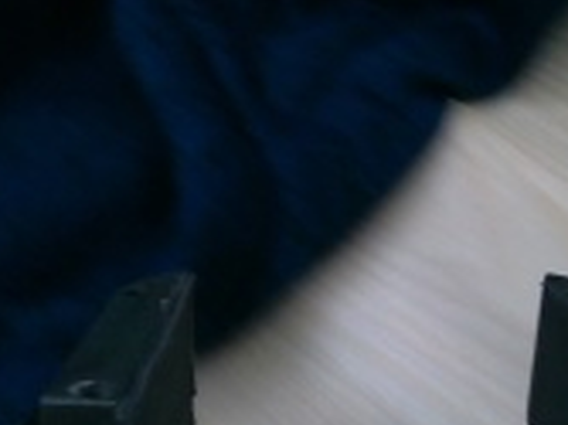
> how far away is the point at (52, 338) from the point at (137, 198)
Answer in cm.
3.9 cm
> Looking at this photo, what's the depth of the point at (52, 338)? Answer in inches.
Looks like 6.5 in.
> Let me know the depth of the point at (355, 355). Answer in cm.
Its depth is about 15.6 cm.
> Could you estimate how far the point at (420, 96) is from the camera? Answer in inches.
I'd estimate 7.6 in.
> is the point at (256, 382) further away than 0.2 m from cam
no
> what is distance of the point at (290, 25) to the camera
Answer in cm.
The point at (290, 25) sits about 20.9 cm away.
